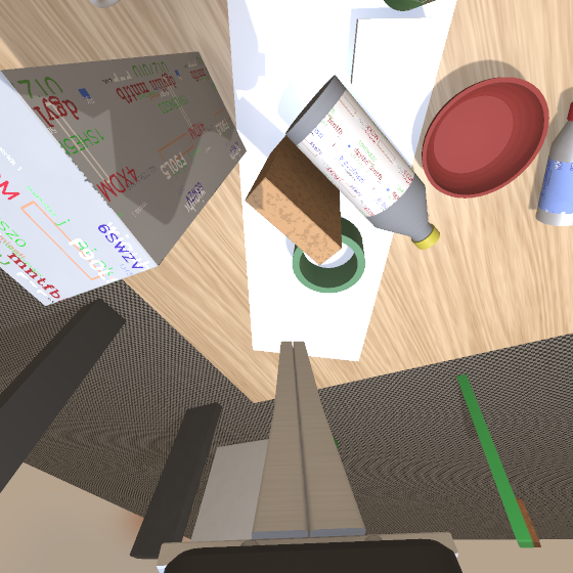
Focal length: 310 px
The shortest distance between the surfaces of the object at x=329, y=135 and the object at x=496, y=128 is 5 mm.
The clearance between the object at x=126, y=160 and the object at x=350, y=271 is 118 mm.
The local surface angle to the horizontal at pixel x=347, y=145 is 11 deg.
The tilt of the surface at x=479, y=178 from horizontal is 56 deg.
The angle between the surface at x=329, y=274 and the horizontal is 90 deg.
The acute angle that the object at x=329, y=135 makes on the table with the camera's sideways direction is 43 deg.
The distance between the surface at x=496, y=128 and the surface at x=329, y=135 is 184 mm.
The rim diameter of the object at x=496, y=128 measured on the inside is 104 mm.
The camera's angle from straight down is 39 deg.
